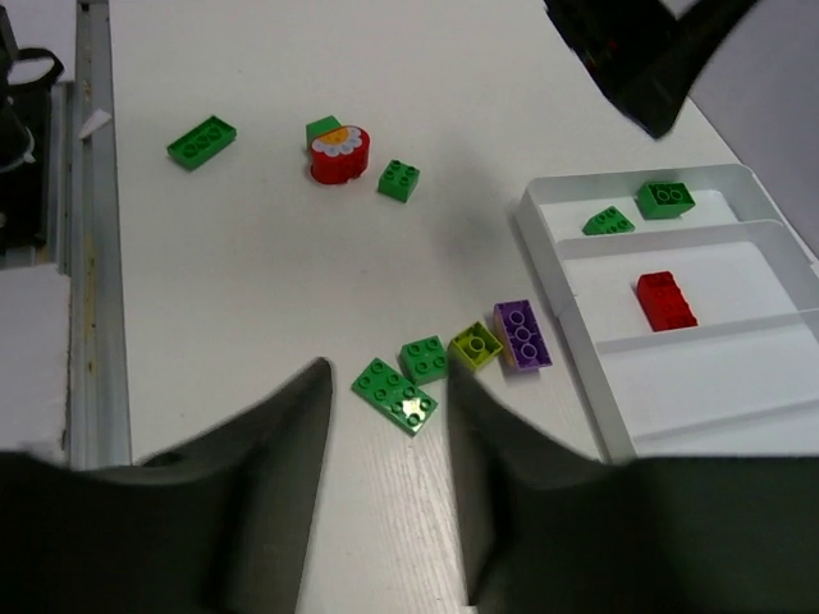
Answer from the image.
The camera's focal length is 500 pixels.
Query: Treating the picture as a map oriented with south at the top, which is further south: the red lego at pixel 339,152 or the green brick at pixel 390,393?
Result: The red lego.
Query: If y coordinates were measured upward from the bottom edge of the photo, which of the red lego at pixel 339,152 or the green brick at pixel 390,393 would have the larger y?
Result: The red lego.
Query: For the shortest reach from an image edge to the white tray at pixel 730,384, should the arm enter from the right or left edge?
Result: Right.
